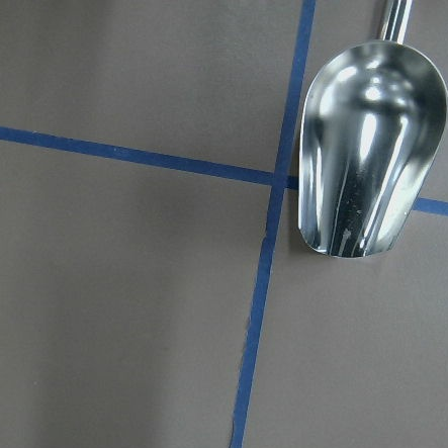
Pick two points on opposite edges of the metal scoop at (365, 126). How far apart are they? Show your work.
True span ≈ 9.6 cm
Opposite edges: (302, 118), (441, 137)
Span in pixels = √((441 - 302)² + (137 - 118)²) = 140 px
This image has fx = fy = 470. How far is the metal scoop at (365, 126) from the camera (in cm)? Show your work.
Distance from the camera = focal length · true span / span in pixels = 470 · 9.6 / 140 = 32.2 cm
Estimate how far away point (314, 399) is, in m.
0.345
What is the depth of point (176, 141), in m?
0.355
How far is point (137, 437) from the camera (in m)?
0.342
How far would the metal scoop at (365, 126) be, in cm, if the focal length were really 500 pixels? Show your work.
Distance from the camera = focal length · true span / span in pixels = 500 · 9.6 / 140 = 34.3 cm
